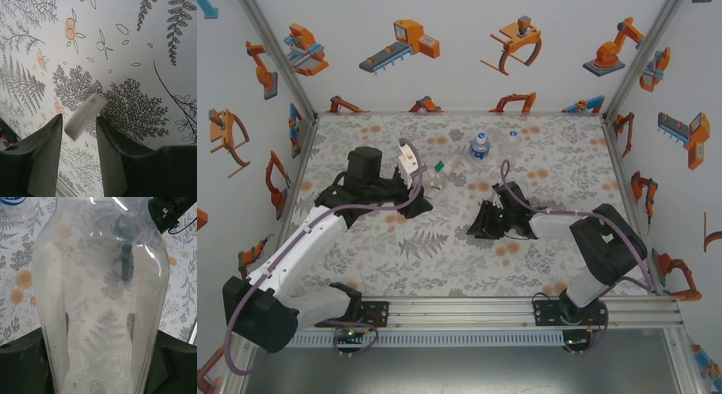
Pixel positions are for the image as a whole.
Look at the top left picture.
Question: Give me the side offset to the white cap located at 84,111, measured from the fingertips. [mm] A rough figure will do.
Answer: right 5

